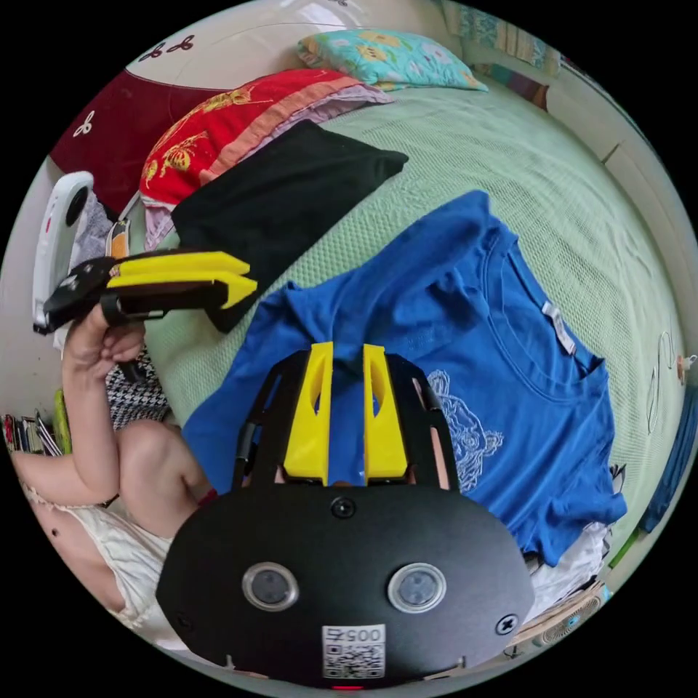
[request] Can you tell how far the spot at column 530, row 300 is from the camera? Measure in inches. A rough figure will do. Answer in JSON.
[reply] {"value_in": 6}
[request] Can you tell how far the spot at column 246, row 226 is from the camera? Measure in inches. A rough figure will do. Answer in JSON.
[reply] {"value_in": 8}
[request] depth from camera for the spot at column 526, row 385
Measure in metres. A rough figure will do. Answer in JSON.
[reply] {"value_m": 0.16}
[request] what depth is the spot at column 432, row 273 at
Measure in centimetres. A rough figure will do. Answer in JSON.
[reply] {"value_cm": 15}
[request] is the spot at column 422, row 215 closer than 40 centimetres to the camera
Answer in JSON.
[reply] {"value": true}
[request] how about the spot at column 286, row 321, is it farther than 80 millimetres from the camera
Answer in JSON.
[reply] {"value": true}
